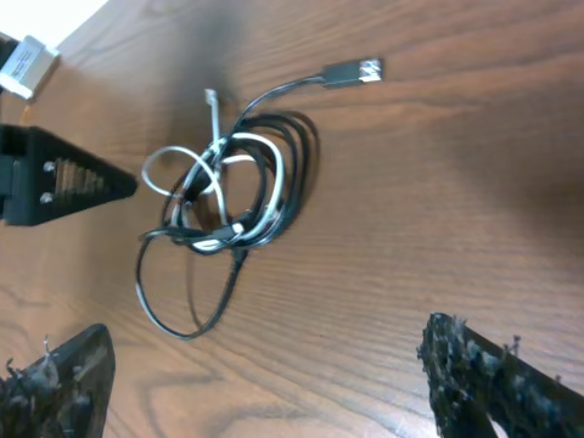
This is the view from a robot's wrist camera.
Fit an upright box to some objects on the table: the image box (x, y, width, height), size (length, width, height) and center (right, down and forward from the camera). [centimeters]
- black USB cable: [135, 58, 248, 283]; [24.8, 14.2, 3.1]; [-4.9, -3.4, 31.2] cm

